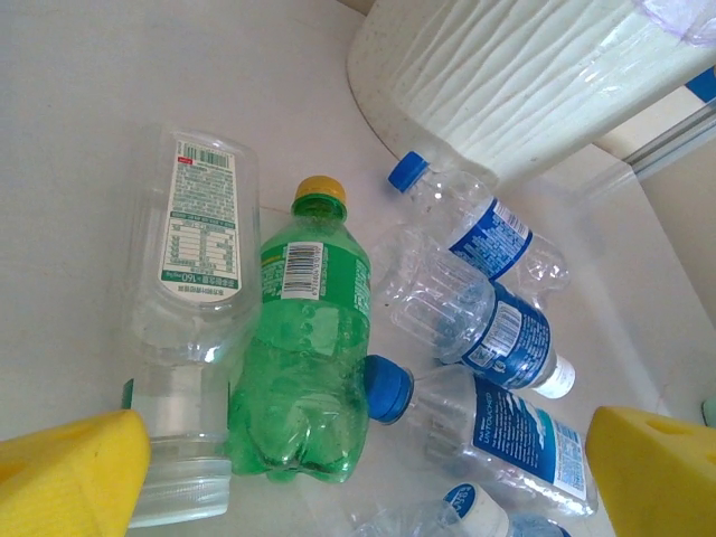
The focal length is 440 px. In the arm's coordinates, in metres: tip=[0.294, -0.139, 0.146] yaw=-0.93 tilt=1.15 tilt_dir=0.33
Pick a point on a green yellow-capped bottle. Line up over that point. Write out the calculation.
Green yellow-capped bottle: pixel (302, 358)
Going straight down, the gripper lands at: (225, 485)
Offset right in the image ≈ 0.021 m
Offset up in the image ≈ 0.049 m
Image right, in the arm's axes = (cos(yaw), sin(yaw)) = (cos(-0.93), sin(-0.93)) = (0.598, -0.802)
Image up, in the arm's axes = (-sin(yaw), cos(yaw)) = (0.802, 0.598)
Move = offset right × image right + offset up × image up = 0.021 × (0.598, -0.802) + 0.049 × (0.802, 0.598) = (0.052, 0.012) m
Goal = tip + move = (0.294, -0.139) + (0.052, 0.012) = (0.346, -0.127) m
Distance to move = √(0.052² + 0.012²) = 0.053 m
Lined up before moving (within 0.02 m)? 0.053 ≥ 0.02, so no
